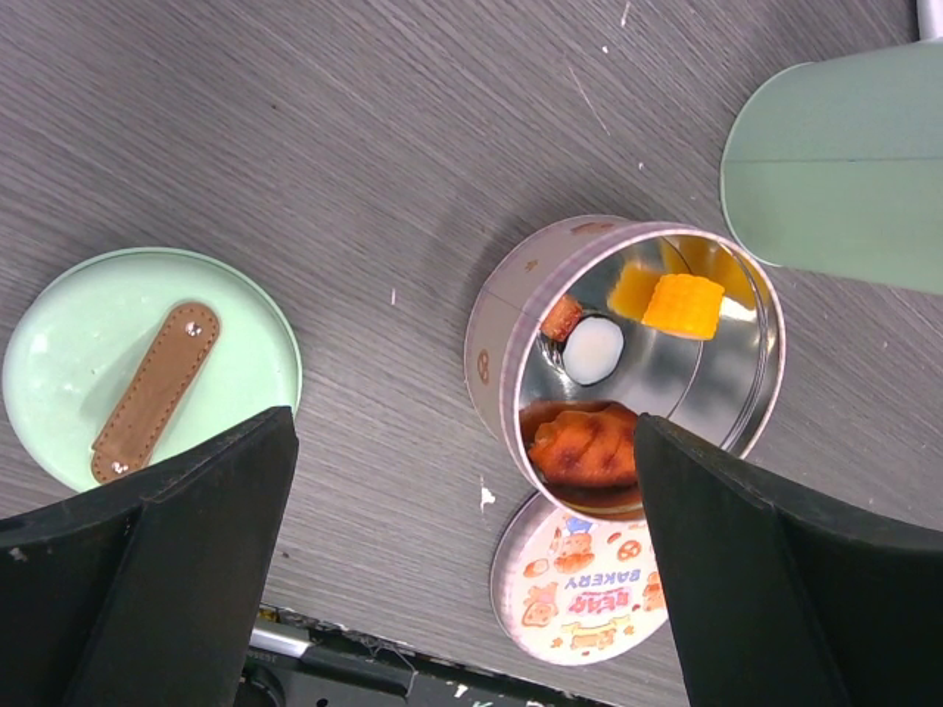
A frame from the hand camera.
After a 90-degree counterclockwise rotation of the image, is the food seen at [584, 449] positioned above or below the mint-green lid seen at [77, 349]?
above
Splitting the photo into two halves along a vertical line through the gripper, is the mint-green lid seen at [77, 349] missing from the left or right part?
right
